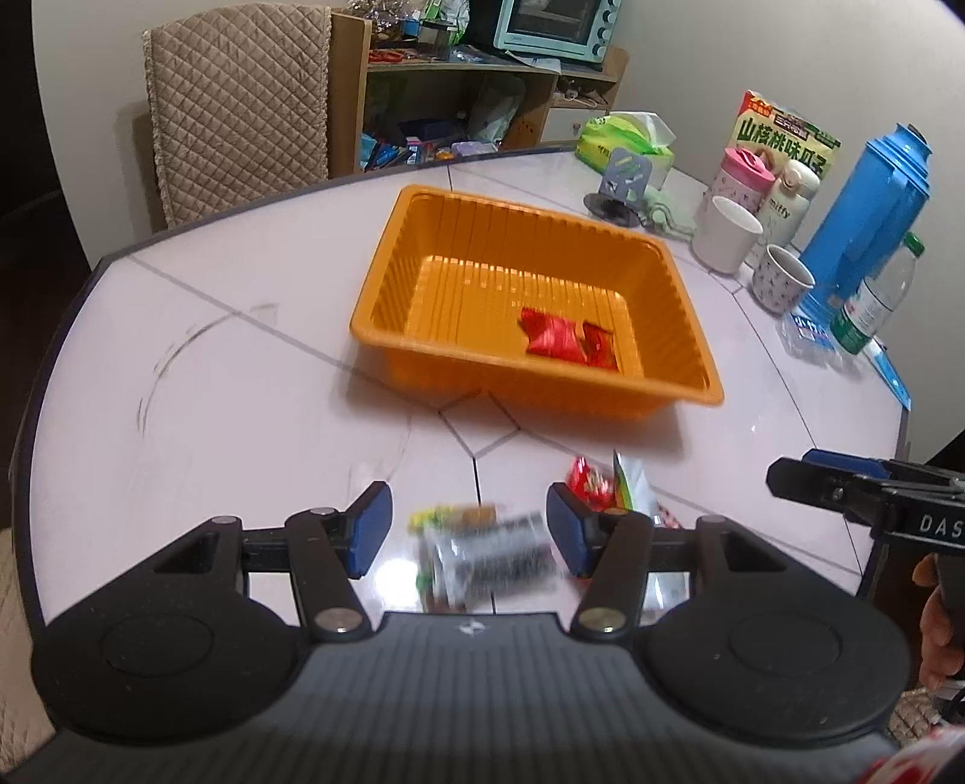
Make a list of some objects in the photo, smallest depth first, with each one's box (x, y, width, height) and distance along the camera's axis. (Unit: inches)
red snack packet: [565, 457, 50, 54], 11.6 in
red snack packet: [519, 308, 68, 56], 13.7 in
red snack packet: [583, 321, 35, 49], 14.7 in
orange plastic basket: [350, 186, 374, 232], 16.7 in
patterned cup: [751, 244, 64, 71], 18.7 in
white mug: [692, 196, 71, 79], 19.7 in
pink bottle: [698, 148, 78, 69], 20.8 in
green tissue pack: [575, 112, 101, 77], 23.9 in
beige quilted chair: [144, 3, 189, 224], 29.7 in

